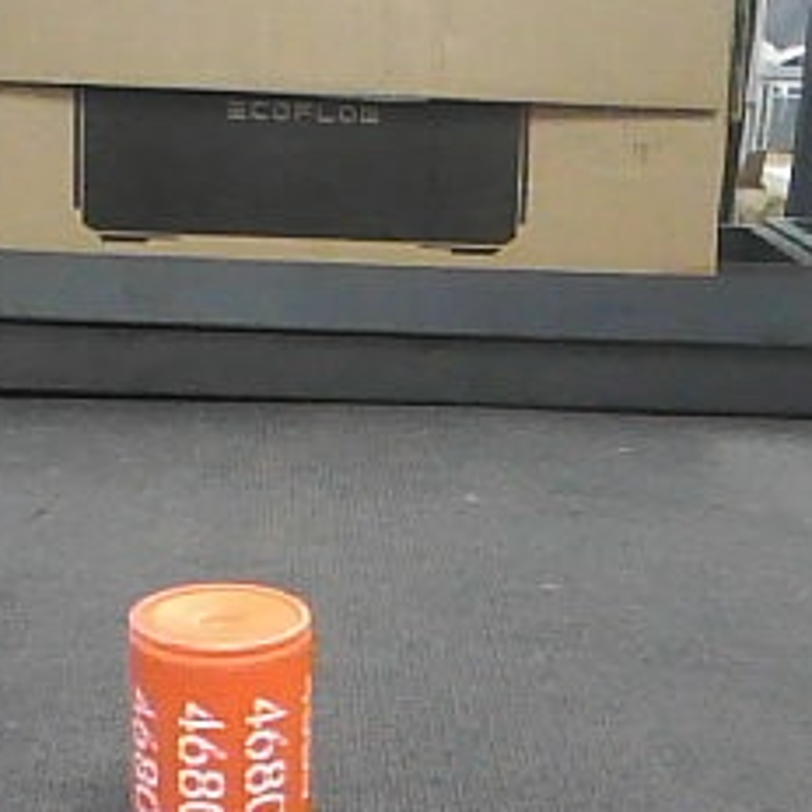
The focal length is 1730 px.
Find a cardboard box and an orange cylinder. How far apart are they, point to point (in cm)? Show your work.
Cardboard box: pixel (148, 43), depth ≈ 88.2 cm
Orange cylinder: pixel (218, 652), depth ≈ 41.2 cm
Offset across the image ≈ 28.2 cm
Depth offset = 88.2 - 41.2 = 47.0 cm
Straight-line distance = √(offset across the image² + depth offset²) = √(28.2² + 47.0²) = 54.8 cm
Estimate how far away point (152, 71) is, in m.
0.885
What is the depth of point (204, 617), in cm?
42.9
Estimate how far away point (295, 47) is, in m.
0.885
